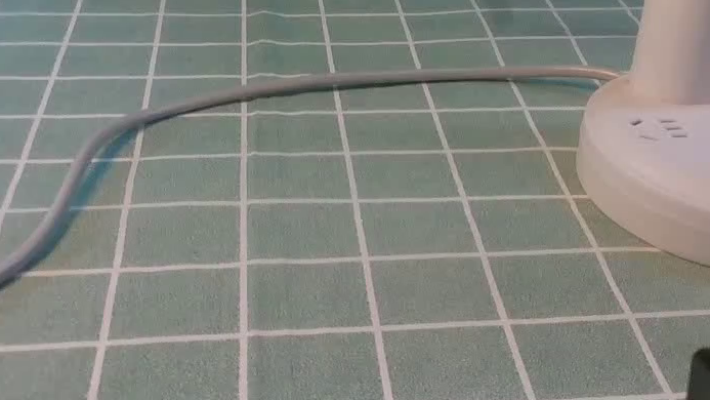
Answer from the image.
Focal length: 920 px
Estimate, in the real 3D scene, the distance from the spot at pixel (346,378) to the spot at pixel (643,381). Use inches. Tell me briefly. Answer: Approximately 4.0 inches.
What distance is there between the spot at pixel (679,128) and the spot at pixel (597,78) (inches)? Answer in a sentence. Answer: They're about 4.1 inches apart.
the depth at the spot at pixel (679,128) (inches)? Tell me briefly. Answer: Somewhere near 15.6 inches.
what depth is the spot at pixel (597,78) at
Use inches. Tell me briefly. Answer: Around 19.4 inches.
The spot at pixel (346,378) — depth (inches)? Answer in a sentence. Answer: I'd estimate 12.4 inches.
